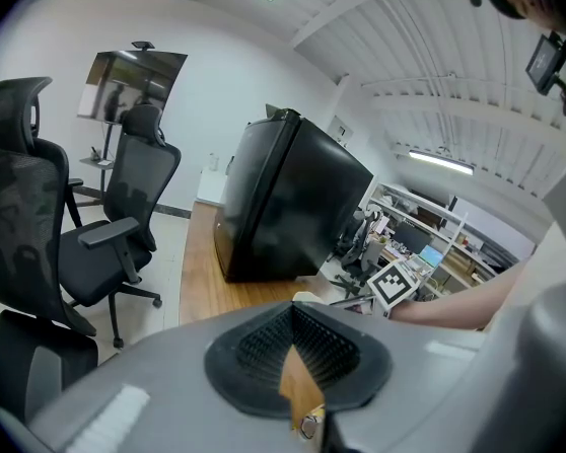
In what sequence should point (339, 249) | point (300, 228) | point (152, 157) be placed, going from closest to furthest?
point (300, 228) → point (152, 157) → point (339, 249)

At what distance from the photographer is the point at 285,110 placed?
284 mm

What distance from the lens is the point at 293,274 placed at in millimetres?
555

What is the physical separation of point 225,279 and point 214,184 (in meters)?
0.975

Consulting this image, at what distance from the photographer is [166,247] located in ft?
4.321

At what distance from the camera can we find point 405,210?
11.088ft

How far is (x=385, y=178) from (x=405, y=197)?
0.632 meters

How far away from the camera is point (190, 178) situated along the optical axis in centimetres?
169.9

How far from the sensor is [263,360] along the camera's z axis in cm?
7.2

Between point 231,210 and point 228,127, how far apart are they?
5.546 ft

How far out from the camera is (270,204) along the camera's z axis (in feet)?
1.195

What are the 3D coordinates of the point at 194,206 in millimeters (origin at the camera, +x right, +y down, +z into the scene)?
(-486, -113, 772)

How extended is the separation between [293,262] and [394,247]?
8.173 ft

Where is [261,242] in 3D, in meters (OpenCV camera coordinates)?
(-0.059, 0.044, 0.413)

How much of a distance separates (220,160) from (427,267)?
119.67 inches

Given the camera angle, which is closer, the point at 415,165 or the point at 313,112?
the point at 313,112

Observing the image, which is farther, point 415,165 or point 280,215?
point 415,165

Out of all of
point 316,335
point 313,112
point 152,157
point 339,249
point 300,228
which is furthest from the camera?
point 339,249

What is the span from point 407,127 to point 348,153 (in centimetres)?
319.3

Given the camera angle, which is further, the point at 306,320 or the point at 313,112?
the point at 313,112

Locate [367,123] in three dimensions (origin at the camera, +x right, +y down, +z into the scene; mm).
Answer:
(1454, -1806, 2162)

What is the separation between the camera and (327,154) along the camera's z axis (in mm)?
355

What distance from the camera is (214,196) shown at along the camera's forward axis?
0.963 m
